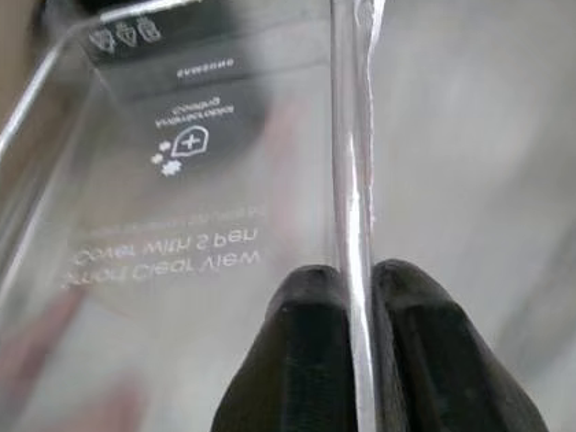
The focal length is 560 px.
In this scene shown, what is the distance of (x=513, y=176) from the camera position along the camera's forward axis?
798mm

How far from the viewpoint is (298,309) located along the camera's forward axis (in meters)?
0.074

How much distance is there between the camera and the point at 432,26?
3.055ft

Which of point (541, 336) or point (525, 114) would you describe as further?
point (525, 114)

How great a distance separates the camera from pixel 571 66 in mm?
834

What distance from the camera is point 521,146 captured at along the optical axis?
811 millimetres

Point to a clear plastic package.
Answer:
(146, 229)

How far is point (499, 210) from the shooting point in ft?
2.572

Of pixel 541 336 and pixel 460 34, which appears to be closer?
pixel 541 336

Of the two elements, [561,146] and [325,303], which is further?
[561,146]

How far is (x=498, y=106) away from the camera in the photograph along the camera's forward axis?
841 millimetres

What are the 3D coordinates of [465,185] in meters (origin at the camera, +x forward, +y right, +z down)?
(0.810, 0.263, -0.045)

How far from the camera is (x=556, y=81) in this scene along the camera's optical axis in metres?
0.832

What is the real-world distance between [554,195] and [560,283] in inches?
5.26

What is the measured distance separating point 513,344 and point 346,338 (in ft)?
2.235

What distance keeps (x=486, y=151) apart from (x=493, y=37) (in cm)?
20.4

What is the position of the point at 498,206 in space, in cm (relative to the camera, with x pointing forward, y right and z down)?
(78.6, 30.4, -1.4)

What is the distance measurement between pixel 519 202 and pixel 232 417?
796 millimetres
